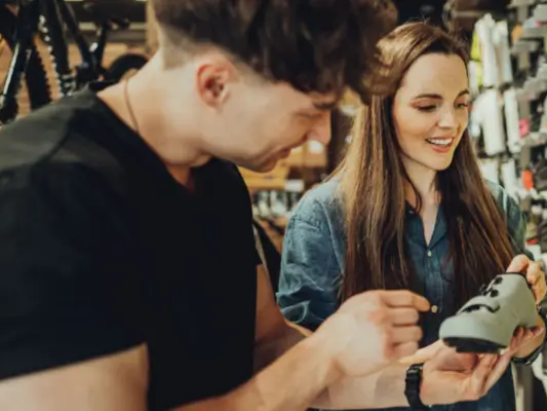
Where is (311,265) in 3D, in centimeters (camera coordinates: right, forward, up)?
(8, 163, -12)

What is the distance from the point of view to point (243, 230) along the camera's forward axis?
1.16 metres

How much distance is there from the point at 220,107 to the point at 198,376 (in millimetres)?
327

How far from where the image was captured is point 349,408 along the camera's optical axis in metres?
1.37

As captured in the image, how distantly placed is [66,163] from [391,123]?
97 centimetres

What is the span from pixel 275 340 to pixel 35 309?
1.77 feet

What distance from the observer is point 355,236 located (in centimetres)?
163

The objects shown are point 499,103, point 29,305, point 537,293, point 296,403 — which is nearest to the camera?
point 29,305

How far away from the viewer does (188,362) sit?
38.6 inches

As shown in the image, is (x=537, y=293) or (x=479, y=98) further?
(x=479, y=98)

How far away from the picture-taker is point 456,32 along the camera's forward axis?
185cm

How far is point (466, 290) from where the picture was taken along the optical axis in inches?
64.6

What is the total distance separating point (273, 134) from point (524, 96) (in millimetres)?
3224

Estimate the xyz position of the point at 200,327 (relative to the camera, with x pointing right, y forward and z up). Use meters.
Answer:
(-0.09, 0.99, -0.15)

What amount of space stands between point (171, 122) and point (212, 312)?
0.24 m

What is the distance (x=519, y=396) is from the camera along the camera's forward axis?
423 cm

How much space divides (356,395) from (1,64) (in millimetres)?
1922

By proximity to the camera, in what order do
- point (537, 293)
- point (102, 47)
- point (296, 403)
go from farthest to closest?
point (102, 47) → point (537, 293) → point (296, 403)

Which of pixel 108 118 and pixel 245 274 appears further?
pixel 245 274

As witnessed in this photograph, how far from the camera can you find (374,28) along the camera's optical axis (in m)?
0.95

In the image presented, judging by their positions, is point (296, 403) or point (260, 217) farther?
point (260, 217)

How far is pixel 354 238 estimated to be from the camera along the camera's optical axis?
163 cm

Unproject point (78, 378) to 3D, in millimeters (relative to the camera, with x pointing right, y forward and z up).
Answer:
(-192, 806, -170)
